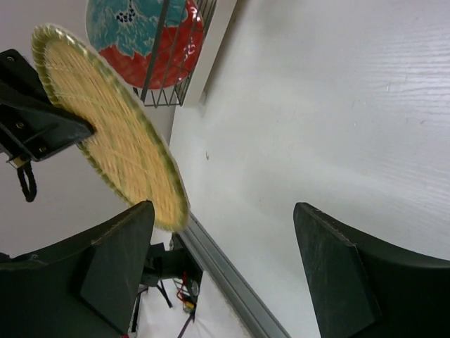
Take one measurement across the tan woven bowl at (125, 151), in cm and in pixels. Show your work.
Physical span: about 16.6 cm
Opposite edges: (48, 24), (175, 230)
Span in the image = sqrt((175 - 48)^2 + (230 - 24)^2) = 242 px
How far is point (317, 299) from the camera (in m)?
0.112
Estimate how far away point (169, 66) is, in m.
0.535
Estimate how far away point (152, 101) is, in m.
0.605
